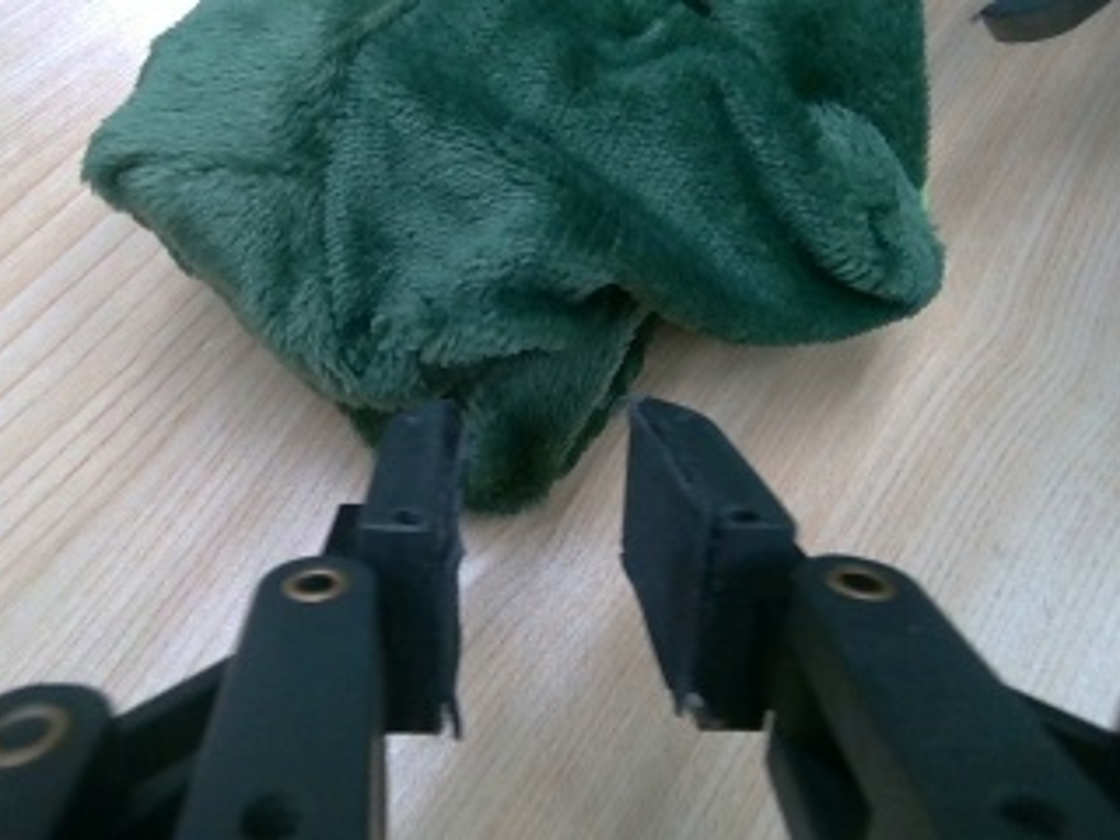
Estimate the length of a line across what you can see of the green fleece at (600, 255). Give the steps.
Real size ≈ 13.3 cm
Endpoints: (173, 255), (939, 255)
Size in the image = 939 − 173 = 766 px
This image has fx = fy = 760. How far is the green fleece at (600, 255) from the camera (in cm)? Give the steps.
Distance = focal length × real size / size in the image = 760 × 13.3 / 766 = 13.2 cm
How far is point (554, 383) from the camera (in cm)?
11.9
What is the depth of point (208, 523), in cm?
14.9
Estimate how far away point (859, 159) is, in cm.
12.7
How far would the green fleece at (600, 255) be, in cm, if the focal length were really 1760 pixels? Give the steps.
Distance = focal length × real size / size in the image = 1760 × 13.3 / 766 = 30.6 cm
